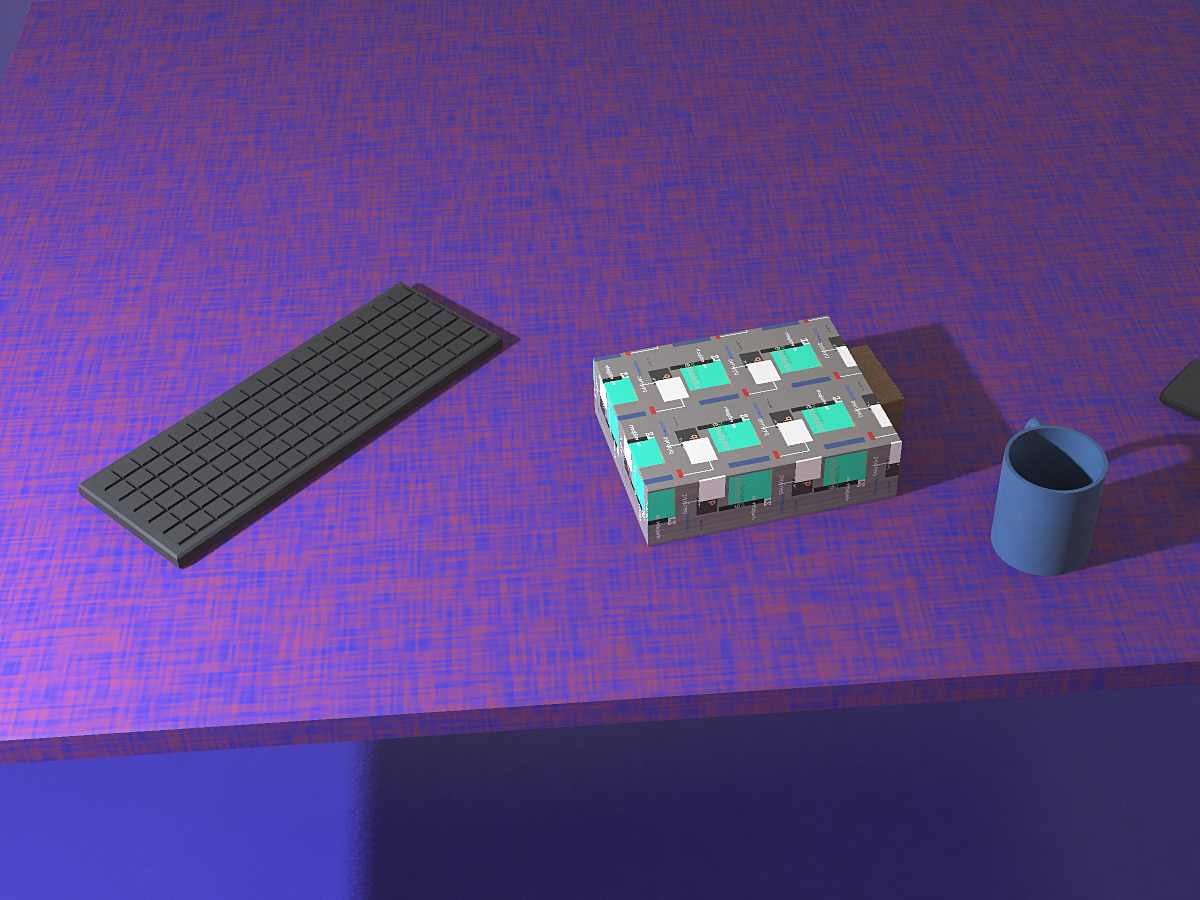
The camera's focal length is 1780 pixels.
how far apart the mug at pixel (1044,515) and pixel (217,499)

0.64 meters.

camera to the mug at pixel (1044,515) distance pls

1.30 meters.

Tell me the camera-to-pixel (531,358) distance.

1.56 meters.

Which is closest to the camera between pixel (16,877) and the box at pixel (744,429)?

The box at pixel (744,429).

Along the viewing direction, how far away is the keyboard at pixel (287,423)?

1.47 meters.

